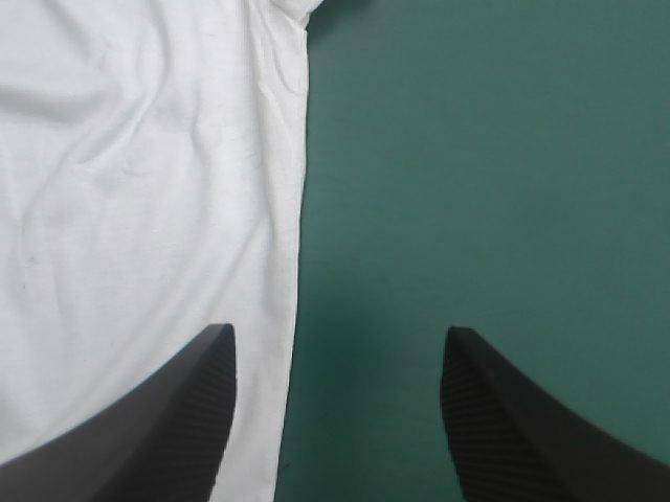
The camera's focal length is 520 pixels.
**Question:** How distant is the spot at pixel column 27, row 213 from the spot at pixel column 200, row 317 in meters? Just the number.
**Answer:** 0.110

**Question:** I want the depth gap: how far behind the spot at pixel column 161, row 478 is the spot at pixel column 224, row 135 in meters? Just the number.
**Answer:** 0.215

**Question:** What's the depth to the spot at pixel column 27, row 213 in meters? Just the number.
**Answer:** 0.283

